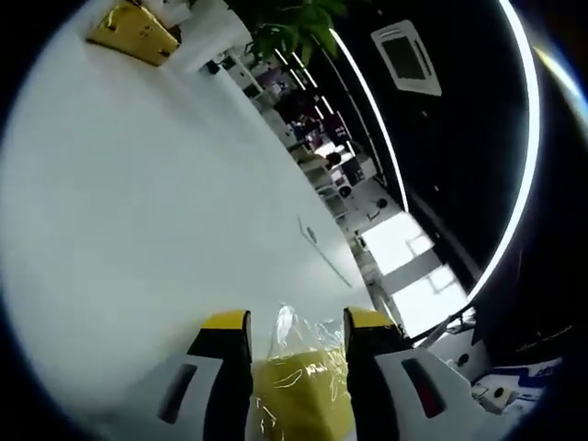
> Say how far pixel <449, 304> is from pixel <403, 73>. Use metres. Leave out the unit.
4.82
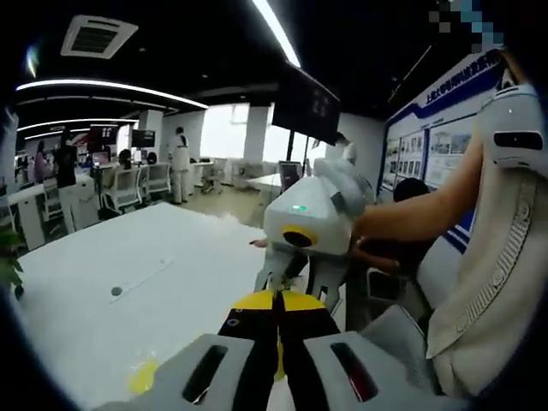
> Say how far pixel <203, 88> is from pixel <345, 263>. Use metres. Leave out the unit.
5.12
